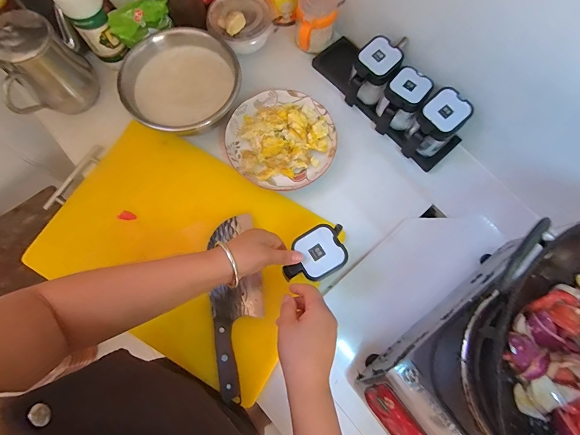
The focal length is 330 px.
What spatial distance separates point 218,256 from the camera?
423 millimetres

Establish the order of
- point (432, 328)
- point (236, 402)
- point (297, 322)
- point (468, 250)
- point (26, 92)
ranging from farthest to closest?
point (26, 92) > point (468, 250) > point (236, 402) > point (432, 328) > point (297, 322)

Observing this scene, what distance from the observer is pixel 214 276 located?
0.424 m

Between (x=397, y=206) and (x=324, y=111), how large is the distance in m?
0.230

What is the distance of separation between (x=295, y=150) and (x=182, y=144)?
215 mm

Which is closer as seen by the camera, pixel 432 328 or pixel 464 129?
pixel 432 328

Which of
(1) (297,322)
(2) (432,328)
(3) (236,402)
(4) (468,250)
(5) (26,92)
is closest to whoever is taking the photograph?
(1) (297,322)

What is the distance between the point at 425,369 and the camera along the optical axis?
1.413 feet

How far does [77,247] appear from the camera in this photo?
58.9cm

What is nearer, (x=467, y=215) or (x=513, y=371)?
(x=513, y=371)

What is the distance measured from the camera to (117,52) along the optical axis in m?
0.650

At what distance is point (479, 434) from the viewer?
0.408 meters

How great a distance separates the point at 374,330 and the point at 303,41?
1.827ft

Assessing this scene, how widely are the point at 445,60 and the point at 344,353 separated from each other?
56.5 centimetres

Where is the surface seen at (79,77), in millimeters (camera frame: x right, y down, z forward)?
(-399, -265, 627)

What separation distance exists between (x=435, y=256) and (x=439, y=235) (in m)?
0.044

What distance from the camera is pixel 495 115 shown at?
62.1cm

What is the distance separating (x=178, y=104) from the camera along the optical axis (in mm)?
619

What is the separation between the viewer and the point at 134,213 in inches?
23.77

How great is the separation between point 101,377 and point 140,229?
0.387 metres

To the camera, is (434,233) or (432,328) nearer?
(432,328)

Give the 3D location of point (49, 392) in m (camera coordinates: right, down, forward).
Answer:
(-0.162, 0.119, 0.224)

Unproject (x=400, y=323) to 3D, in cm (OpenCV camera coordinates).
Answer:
(18.0, 17.2, 52.3)
